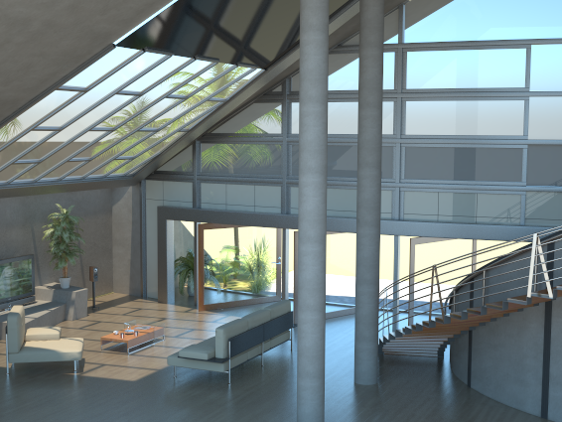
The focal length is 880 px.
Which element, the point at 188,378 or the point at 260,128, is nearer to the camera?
the point at 188,378

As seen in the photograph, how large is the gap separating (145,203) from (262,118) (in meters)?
4.01

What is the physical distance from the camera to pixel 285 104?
1865 centimetres

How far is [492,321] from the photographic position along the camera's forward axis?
13.0 meters

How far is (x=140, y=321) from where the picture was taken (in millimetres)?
17043

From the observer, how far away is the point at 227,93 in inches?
695

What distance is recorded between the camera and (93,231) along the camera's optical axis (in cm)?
2118

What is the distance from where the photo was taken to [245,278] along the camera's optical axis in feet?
67.0

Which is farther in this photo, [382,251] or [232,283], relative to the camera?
[382,251]

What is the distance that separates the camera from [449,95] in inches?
672

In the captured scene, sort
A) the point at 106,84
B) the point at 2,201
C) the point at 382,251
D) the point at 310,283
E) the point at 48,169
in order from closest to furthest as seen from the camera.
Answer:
the point at 310,283
the point at 106,84
the point at 48,169
the point at 2,201
the point at 382,251

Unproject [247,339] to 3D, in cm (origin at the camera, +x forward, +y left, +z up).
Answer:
(1451, 55, -212)

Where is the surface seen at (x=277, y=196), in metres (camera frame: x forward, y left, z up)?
(18.98, 0.07, 0.32)

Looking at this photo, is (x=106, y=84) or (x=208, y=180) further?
(x=208, y=180)

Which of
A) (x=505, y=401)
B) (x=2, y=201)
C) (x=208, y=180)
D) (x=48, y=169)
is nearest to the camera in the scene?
(x=505, y=401)

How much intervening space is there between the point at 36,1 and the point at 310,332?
17.8 ft

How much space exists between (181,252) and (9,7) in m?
13.1

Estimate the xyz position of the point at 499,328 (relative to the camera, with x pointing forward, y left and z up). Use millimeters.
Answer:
(13056, -3260, -1746)

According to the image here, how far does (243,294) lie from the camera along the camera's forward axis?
66.9 ft

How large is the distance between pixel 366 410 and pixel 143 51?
6.31 metres

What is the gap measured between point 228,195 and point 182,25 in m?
6.96

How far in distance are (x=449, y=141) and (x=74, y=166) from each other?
7424 millimetres

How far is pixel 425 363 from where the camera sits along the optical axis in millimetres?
15315
